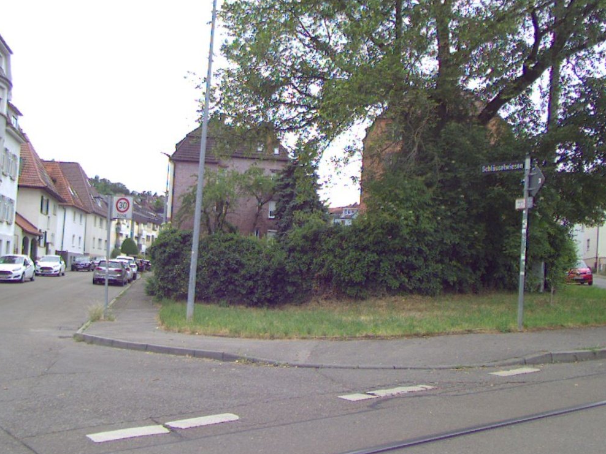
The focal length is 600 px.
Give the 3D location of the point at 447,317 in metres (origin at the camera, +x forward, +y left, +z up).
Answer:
(12.30, -2.74, -1.69)

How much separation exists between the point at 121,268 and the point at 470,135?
72.0 feet

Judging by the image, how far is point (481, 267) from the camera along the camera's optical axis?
18305 mm

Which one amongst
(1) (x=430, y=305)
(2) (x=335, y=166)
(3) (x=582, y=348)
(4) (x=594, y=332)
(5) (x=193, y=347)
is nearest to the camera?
(5) (x=193, y=347)

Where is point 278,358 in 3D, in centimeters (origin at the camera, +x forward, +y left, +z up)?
(888, 37, -187)

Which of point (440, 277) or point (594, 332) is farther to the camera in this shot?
point (440, 277)

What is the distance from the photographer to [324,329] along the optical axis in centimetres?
1091

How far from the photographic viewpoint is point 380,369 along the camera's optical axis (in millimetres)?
8415

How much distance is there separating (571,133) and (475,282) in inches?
189

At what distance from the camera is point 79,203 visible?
69862 mm

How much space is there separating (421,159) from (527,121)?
338 centimetres

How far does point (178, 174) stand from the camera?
62577 millimetres

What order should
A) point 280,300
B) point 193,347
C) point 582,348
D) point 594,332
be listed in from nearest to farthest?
point 193,347
point 582,348
point 594,332
point 280,300

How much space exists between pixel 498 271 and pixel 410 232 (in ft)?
16.3

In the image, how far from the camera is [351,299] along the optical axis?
17.1 meters

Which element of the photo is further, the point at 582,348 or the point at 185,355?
the point at 582,348

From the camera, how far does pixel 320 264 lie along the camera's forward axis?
57.9 feet

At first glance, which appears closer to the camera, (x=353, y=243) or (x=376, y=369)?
(x=376, y=369)

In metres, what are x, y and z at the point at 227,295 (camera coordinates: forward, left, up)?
(19.03, 2.41, -2.08)

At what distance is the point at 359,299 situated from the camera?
1688cm

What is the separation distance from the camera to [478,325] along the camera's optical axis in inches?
463

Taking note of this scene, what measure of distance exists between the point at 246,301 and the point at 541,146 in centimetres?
963

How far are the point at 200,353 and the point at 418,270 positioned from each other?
931 cm
